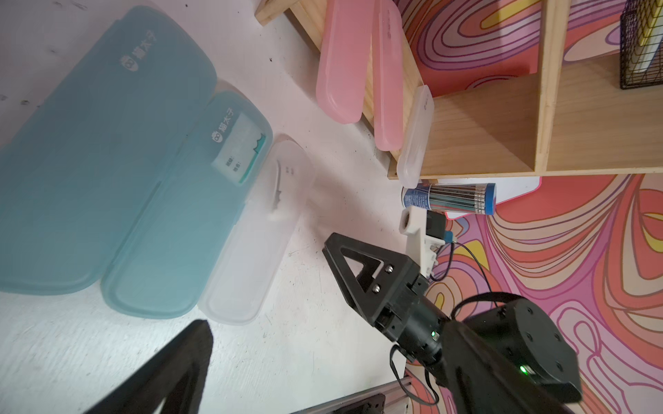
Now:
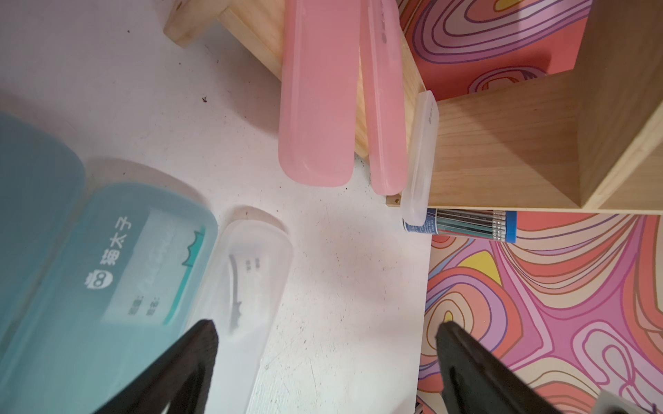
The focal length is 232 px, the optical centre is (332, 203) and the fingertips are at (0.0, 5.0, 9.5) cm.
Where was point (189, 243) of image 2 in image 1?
[257, 138]
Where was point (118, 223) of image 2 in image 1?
[228, 110]
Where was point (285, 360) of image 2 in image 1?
[302, 257]
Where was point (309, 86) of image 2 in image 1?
[337, 51]
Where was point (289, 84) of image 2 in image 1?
[326, 49]
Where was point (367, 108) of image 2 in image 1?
[374, 82]
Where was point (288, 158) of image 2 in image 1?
[321, 92]
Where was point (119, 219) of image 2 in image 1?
[228, 109]
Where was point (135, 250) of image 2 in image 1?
[233, 129]
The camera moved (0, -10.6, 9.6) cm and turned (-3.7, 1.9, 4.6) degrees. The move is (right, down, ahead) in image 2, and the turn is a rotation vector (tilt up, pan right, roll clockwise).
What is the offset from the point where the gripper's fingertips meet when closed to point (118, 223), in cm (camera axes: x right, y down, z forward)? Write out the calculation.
Same point in image 1: (228, 110)
Lens distortion: small, but non-square pixels can throw off triangulation
Depth by eye ≈ 13.4 cm
Right of the camera = (x − centre x) × depth / focal length = (118 − 332) × 13.4 / 232 = -12.4 cm
Down from the camera = (y − centre y) × depth / focal length = (223 − 203) × 13.4 / 232 = 1.2 cm
Offset = (right, down, depth) − fingertips = (-12.4, 1.2, 13.4) − (0.0, 5.0, 9.5) = (-12.4, -3.8, 3.9) cm
Between the fingers? no
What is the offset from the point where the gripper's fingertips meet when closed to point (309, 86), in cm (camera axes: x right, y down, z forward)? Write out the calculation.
Same point in image 1: (337, 51)
Lens distortion: small, but non-square pixels can throw off triangulation
Depth by eye ≈ 16.5 cm
Right of the camera ≈ -1.7 cm
Down from the camera ≈ -7.8 cm
Offset = (right, down, depth) − fingertips = (-1.7, -7.8, 16.5) − (0.0, 5.0, 9.5) = (-1.7, -12.8, 7.0) cm
Between the fingers? no
